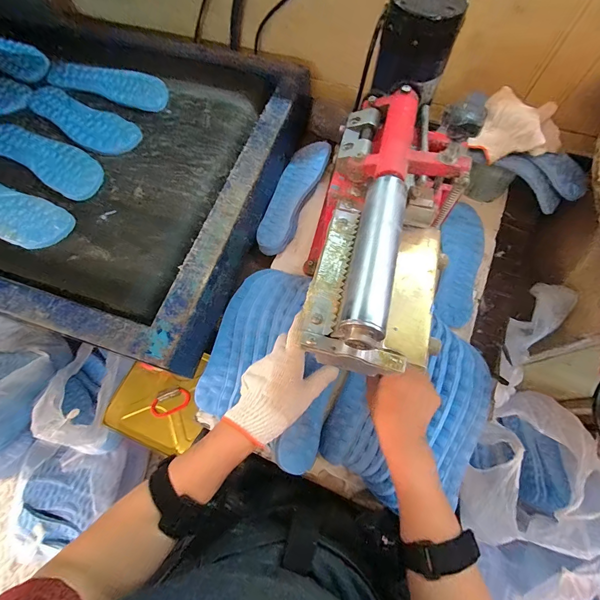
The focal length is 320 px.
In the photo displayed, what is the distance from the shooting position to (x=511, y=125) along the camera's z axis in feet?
1.553

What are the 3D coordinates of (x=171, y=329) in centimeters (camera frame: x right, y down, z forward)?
(-16.4, 3.7, 40.4)

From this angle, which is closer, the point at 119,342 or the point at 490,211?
the point at 119,342

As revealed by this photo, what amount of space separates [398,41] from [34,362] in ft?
3.016

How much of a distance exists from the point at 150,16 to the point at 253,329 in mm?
828

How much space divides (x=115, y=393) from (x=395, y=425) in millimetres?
669

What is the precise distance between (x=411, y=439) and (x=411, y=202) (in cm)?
25.7

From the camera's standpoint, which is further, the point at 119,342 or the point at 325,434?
the point at 325,434

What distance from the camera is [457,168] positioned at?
32.0cm

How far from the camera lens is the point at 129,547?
286mm

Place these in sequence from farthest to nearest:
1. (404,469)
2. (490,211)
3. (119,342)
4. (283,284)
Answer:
(490,211) → (283,284) → (119,342) → (404,469)

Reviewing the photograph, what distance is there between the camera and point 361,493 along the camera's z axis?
43.0 centimetres

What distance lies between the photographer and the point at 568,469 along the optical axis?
0.706 meters

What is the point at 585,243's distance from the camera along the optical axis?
55.8 centimetres

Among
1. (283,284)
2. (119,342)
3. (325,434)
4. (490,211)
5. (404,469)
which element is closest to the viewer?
(404,469)

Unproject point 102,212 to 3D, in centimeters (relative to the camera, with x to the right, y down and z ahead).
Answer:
(-30.3, -13.4, 48.3)

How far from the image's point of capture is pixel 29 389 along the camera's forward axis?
742mm

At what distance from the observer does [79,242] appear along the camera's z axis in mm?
458

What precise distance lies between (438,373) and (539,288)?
0.940ft

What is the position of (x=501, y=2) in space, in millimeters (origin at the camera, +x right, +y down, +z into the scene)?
(293, -433, 458)

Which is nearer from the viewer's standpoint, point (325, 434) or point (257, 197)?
point (325, 434)

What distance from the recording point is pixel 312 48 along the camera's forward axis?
58.0 cm

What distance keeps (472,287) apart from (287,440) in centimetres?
39.2
